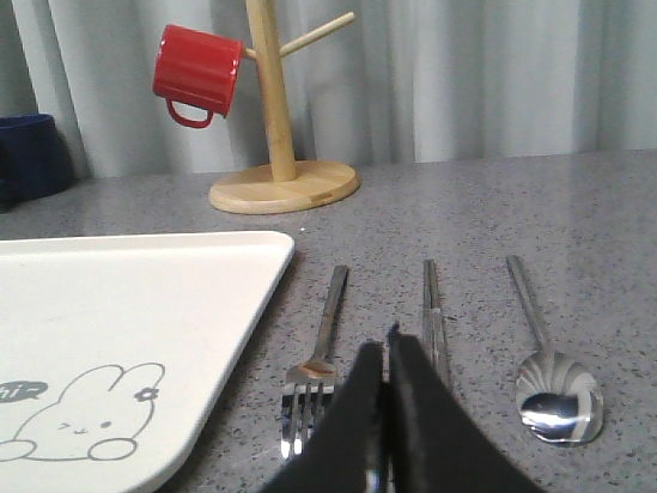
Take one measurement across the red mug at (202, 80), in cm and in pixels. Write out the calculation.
True size ≈ 6.8 cm
Opposite edges: (155, 69), (234, 88)
Apparent size = √((234 - 155)² + (88 - 69)²) = 81 px
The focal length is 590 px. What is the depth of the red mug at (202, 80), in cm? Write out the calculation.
Depth = focal length · true size / apparent size = 590 · 6.8 / 81 = 49.5 cm
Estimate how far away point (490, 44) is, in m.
0.634
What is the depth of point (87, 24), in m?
0.647
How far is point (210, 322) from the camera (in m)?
0.354
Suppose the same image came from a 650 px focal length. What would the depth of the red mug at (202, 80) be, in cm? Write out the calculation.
Depth = focal length · true size / apparent size = 650 · 6.8 / 81 = 54.6 cm
